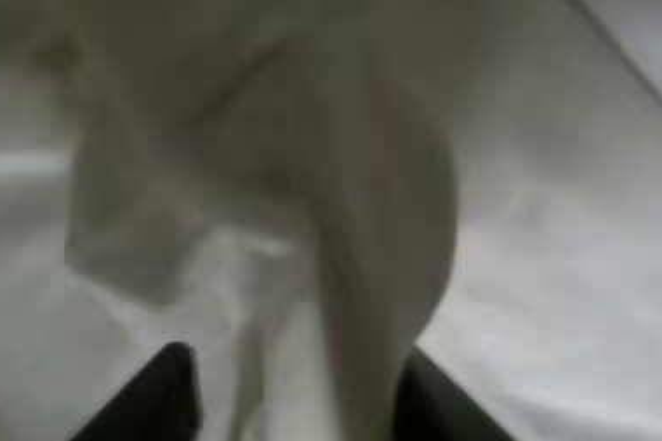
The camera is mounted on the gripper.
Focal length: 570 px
Can you tell how far the white cloth near 226,92 is from the camera (centimetres)? Reply in plain English.

Close to 10.4 cm.

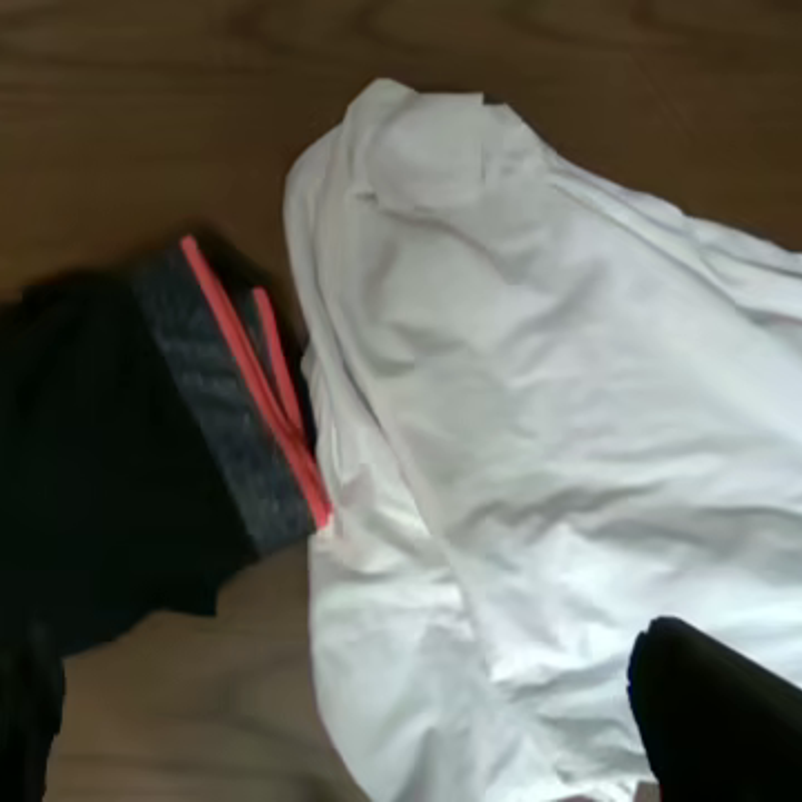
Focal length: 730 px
Can you tell how far the white cloth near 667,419 is from the camera (centimetres)? Reply in plain English.

Close to 46.5 cm.

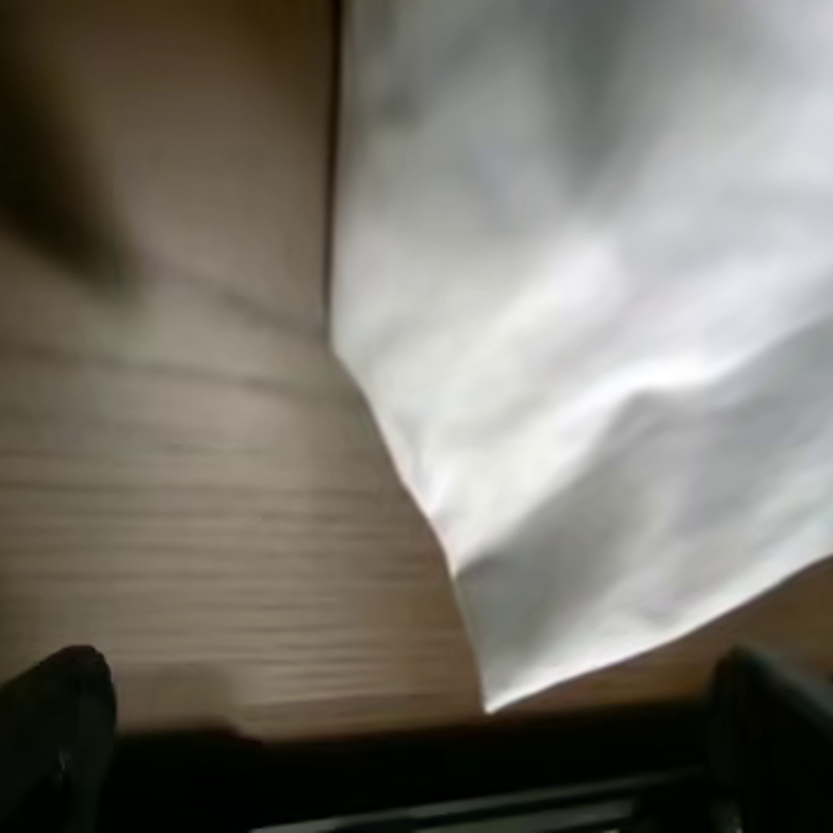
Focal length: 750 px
Can you tell how far the white cloth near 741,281 is from the camera (centimetres)? Reply in plain English.

Close to 15.3 cm.

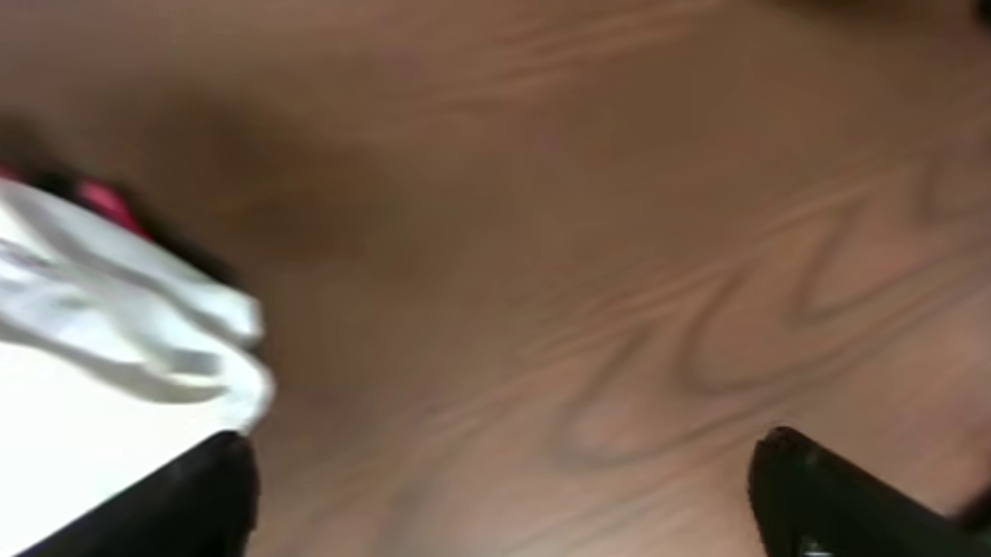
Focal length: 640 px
Can you tell how far the white cloth near 60,364 is from the camera (centimetres)? Reply in plain English.

Close to 24.8 cm.

